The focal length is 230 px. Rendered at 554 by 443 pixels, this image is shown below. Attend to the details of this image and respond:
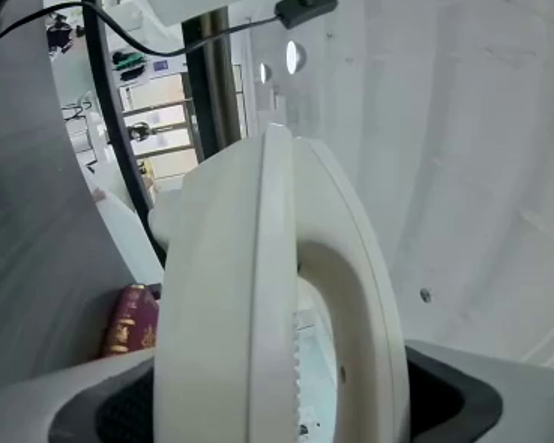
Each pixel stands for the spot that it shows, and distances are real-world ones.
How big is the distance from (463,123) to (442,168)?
67.2 cm

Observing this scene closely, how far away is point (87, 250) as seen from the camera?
30.6cm

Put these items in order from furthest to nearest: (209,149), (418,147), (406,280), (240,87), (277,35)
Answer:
(240,87), (277,35), (406,280), (418,147), (209,149)

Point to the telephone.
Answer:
(236, 379)

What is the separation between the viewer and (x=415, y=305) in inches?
134.63

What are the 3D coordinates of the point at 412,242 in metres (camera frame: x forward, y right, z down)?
(3.437, 2.249, 0.332)

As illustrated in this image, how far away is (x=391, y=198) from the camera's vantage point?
3.81 meters

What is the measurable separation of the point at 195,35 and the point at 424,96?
355.1 centimetres

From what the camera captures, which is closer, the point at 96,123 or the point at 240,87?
the point at 96,123

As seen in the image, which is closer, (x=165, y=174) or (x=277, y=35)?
(x=277, y=35)

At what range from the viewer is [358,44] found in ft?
11.67

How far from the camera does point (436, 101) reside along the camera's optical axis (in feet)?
8.22

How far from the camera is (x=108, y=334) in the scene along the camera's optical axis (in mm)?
283

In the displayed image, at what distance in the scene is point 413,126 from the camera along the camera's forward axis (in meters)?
3.01

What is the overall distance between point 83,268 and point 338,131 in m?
5.39

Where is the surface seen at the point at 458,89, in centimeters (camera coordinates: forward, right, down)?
(213.0, 220.4, -165.3)

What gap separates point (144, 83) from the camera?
18.839 ft

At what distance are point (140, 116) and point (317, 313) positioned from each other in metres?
7.79
